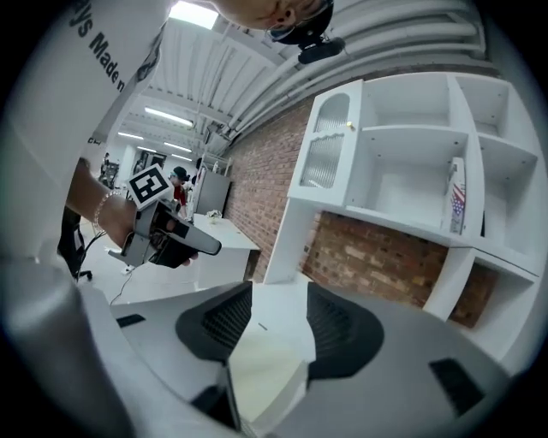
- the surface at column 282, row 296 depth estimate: 62.0 centimetres
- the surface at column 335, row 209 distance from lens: 51.0 centimetres
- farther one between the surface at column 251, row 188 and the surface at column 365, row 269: The surface at column 251, row 188
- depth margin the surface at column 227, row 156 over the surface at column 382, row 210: 284.1 centimetres
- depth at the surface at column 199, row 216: 178.4 centimetres
